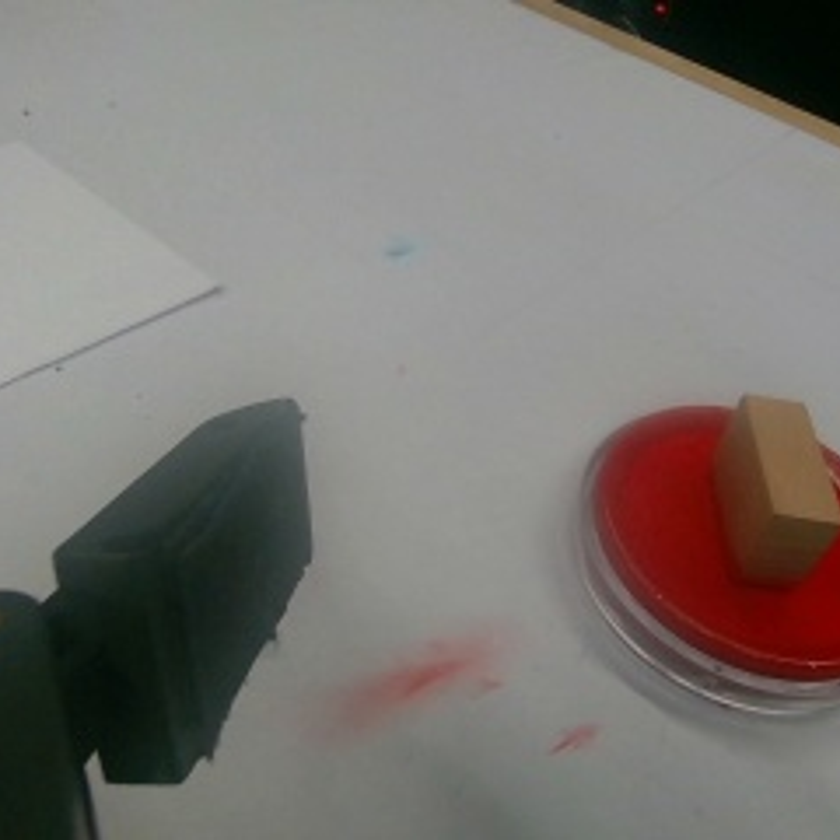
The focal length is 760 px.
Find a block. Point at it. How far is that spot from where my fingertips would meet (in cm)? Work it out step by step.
Where the fingertips would meet: pixel (594, 464), depth ≈ 11.2 cm
Block: pixel (775, 484), depth ≈ 15.0 cm
Ahead = object depth − fingertip depth = 15.0 − 11.2 = 3.8 cm
Right of the fingertips ≈ 3.9 cm
Down from the fingertips ≈ 0.6 cm
Total distance = √(ahead² + right² + down²) = √(3.8² + 3.9² + 0.6²) = 5.5 cm
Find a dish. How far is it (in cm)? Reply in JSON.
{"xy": [659, 526], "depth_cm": 16.8}
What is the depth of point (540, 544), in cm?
17.7
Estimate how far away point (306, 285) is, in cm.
22.9
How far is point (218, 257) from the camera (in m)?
0.230
